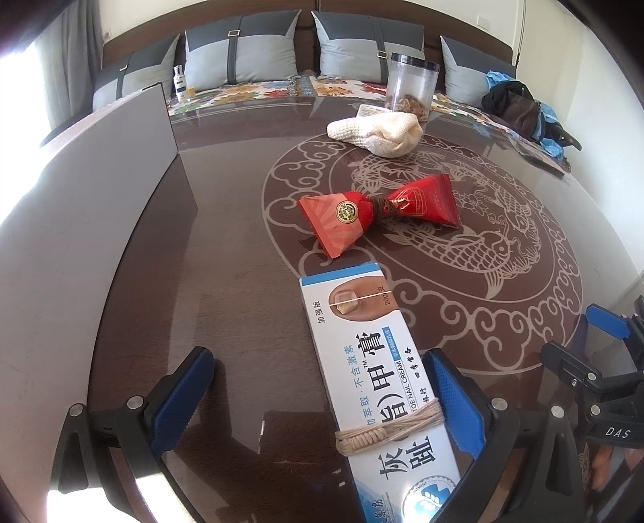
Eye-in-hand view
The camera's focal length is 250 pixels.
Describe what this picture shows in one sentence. A gripper with blue pads is next to a white and blue box wrapped with a beige band on a shiny brown table, which also holds a red twisted packet, a cream cloth item and a clear container with a dark lid.
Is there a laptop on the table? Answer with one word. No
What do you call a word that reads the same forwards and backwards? A palindrome
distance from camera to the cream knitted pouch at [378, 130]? 8 inches
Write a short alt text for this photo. Black and blue gripper jaws reach toward a boxed item on a glossy brown table, with grey cushions in the background.
